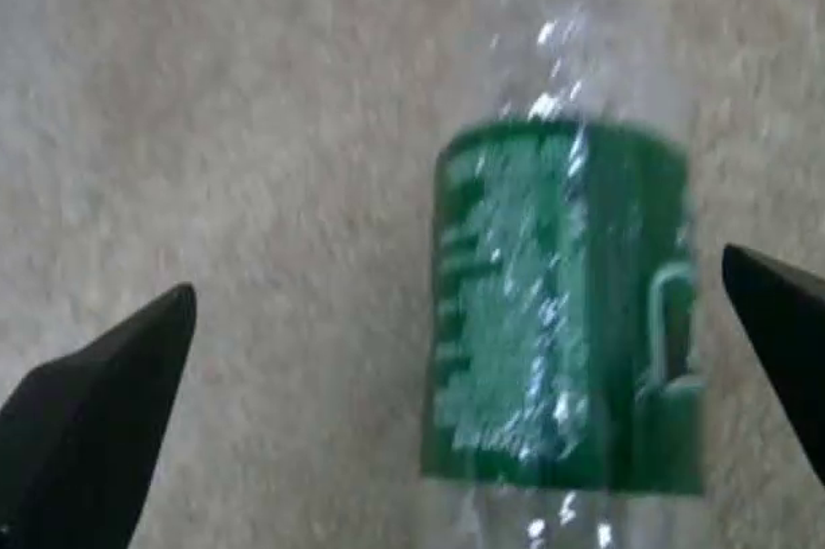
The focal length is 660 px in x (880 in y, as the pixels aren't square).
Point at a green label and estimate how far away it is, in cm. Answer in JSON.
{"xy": [564, 386], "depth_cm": 11.6}
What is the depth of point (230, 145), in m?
0.199
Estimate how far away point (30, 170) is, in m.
0.205
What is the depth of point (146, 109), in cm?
20.6
